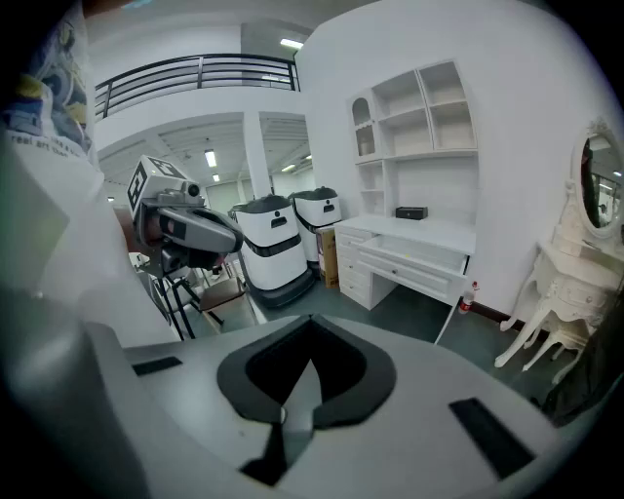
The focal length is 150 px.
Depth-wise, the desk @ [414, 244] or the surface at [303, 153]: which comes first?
the desk @ [414, 244]
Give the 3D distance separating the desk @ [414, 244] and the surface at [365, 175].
2.9 feet
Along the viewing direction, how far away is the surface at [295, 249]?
4.7 feet
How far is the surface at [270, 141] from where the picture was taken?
10.5 feet
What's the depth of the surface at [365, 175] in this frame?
4.3 feet
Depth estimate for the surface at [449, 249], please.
1.8 feet
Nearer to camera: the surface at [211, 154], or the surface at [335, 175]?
the surface at [335, 175]
